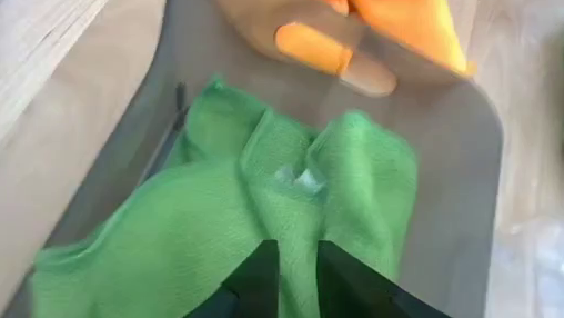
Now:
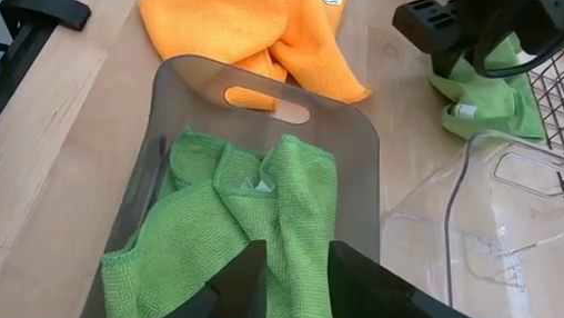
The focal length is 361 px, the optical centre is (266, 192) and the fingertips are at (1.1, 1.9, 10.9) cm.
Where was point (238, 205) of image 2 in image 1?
[267, 200]
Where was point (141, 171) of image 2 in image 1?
[146, 128]
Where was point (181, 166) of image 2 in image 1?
[200, 129]
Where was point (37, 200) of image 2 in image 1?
[2, 143]
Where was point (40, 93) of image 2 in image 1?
[35, 3]
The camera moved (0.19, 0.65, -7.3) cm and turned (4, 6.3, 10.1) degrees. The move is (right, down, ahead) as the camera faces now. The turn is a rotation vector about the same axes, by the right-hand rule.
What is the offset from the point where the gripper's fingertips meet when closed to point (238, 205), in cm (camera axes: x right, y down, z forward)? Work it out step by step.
Same point in image 1: (267, 200)
Lens distortion: small
Corrected for the turn = (267, 200) rotated by (-4, -6.3, -10.1) degrees = (231, 229)
Disparity in y = 229 - 205 = 24 px
Pixels from centre = 229 - 192 = 37 px
Depth = (focal length × move down - pixels from centre × move ahead) / disparity = (361 × 0.65 - 37 × (-7.3)) / 24 = (234.65 - (-270.1)) / 24 = 504.75 / 24 = 21.0 cm
Right of the camera = (x - centre x) × depth / focal length = (238 - 266) × 21.0 / 361 = -1.6 cm
Down from the camera = (y - centre y) × depth / focal length = (205 - 192) × 21.0 / 361 = 0.8 cm
Offset = (right, down, depth) - fingertips = (-1.6, 0.8, 21.0) - (1.1, 1.9, 10.9) = (-2.7, -1.1, 10.1) cm
If I closed now, would that point be between the fingertips? no
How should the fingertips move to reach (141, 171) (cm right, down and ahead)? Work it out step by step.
Same point in image 1: (146, 128)
Lens distortion: small
Corrected for the turn = (146, 128) rotated by (-4, -6.3, -10.1) degrees = (94, 178)
Disparity in x = 94 - 141 = -47 px
Pixels from centre = 94 - 266 = -172 px
Depth = (focal length × move right - pixels from centre × move ahead) / disparity = (361 × 0.19 - (-172) × (-7.3)) / (-47) = (68.59 - 1255.6) / (-47) = -1187.01 / (-47) = 25.3 cm
Right of the camera = (x - centre x) × depth / focal length = (141 - 266) × 25.3 / 361 = -8.8 cm
Down from the camera = (y - centre y) × depth / focal length = (171 - 192) × 25.3 / 361 = -1.5 cm
Offset = (right, down, depth) - fingertips = (-8.8, -1.5, 25.3) - (1.1, 1.9, 10.9) = (-9.9, -3.4, 14.4) cm
If I closed now, would that point be between the fingertips? no
